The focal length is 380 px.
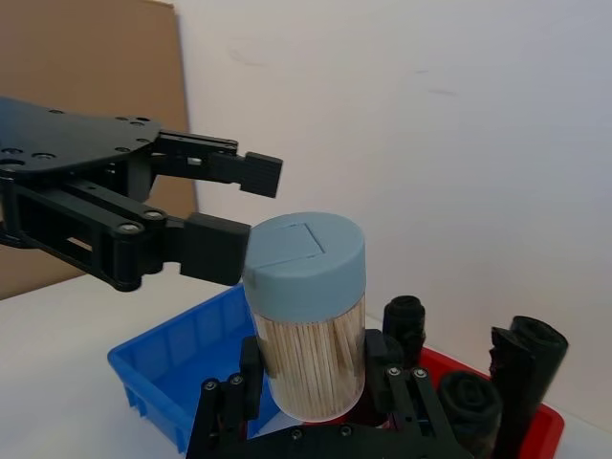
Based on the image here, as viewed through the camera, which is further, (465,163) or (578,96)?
(465,163)

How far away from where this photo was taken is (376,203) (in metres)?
0.549

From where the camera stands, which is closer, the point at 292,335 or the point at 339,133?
the point at 292,335

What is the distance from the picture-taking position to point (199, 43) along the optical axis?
72.8 centimetres

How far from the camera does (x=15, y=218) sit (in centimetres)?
10.6

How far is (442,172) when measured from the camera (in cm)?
46.7

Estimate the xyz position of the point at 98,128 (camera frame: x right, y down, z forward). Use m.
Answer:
(-0.084, -0.041, 0.152)

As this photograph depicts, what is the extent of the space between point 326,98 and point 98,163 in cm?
47.8

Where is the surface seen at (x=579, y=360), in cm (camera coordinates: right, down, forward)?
(30.6, 14.5, 41.6)

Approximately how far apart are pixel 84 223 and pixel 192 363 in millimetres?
458

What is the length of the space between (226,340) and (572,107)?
0.508 m

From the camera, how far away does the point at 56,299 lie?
659mm

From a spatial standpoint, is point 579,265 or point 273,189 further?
point 579,265

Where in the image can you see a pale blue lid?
(304, 259)

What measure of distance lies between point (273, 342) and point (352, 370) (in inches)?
1.33

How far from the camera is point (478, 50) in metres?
0.400

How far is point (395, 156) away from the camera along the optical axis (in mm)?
507

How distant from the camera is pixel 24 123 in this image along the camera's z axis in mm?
136
